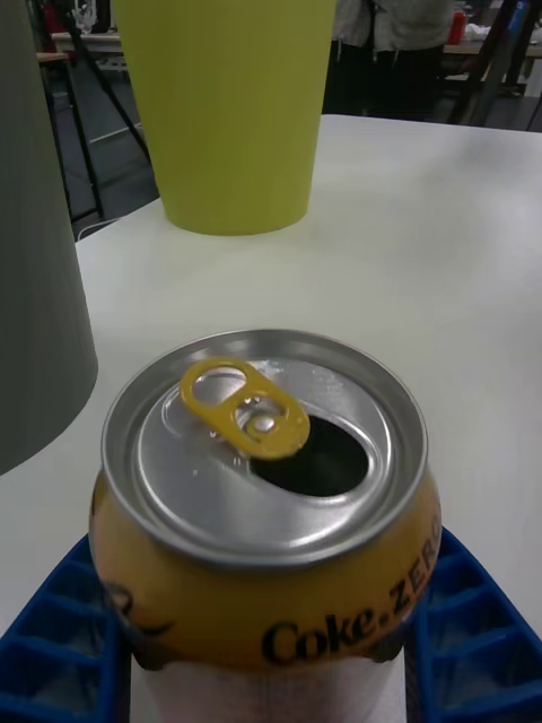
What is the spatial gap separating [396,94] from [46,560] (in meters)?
1.700

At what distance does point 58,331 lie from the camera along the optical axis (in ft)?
0.727

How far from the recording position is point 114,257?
0.404 meters

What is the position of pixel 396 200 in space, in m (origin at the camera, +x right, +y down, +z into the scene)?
(0.147, -0.188, 0.508)

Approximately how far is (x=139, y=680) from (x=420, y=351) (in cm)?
23.4

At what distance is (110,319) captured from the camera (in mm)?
325

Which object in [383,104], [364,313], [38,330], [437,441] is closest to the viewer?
[38,330]

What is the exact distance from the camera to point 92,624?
0.323 feet

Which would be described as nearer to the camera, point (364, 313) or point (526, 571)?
point (526, 571)

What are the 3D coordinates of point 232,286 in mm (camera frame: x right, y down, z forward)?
(-30, -63, 360)

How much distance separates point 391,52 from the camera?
1389 mm

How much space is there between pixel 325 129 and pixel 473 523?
29.92 inches

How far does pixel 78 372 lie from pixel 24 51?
147 millimetres

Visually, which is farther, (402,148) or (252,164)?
(402,148)

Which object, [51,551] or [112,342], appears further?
[112,342]

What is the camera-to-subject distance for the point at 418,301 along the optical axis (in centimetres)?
34.2

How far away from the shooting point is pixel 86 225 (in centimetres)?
239.5

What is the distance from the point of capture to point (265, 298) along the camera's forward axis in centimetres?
34.4

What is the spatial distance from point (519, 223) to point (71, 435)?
46.7cm

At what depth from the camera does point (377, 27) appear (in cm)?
133.7

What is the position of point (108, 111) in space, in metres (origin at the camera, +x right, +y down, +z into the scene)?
(-1.322, -2.086, 3.628)

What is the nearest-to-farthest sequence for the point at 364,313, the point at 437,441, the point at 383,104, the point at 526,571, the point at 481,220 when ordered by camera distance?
1. the point at 526,571
2. the point at 437,441
3. the point at 364,313
4. the point at 481,220
5. the point at 383,104

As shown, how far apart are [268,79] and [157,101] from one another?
0.092 meters
